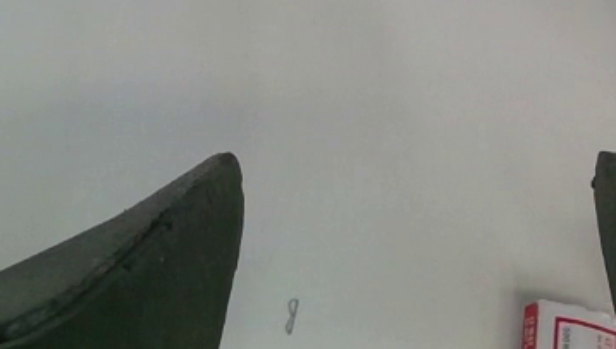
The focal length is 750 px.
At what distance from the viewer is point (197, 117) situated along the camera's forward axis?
306 mm

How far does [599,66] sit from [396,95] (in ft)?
0.340

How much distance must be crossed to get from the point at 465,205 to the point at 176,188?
190 millimetres

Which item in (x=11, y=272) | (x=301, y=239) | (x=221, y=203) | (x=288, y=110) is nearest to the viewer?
(x=11, y=272)

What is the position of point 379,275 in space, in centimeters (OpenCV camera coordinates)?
(2.8, 3.7, 28.3)

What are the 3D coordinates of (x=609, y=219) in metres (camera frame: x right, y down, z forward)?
(0.056, 0.009, 0.134)

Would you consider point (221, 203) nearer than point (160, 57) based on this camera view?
Yes

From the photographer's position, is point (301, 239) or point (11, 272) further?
point (301, 239)

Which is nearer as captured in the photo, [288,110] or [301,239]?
[301,239]

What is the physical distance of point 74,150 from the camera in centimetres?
29.6

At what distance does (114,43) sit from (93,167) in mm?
57

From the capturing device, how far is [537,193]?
0.995 feet

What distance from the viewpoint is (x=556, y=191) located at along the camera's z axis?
11.99 inches

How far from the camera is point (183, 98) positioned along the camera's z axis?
30.9 cm

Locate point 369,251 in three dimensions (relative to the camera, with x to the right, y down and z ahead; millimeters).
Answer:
(24, 29, 287)

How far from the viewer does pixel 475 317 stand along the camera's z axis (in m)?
0.279

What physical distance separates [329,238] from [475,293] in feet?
0.195

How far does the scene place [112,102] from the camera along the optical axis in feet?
1.005

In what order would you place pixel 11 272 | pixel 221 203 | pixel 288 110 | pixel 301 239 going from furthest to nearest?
pixel 288 110
pixel 301 239
pixel 221 203
pixel 11 272

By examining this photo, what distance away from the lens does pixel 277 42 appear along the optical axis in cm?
32.5

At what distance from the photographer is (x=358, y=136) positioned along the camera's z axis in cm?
30.8

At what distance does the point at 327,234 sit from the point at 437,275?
0.045 meters

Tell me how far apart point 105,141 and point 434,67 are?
14.0cm
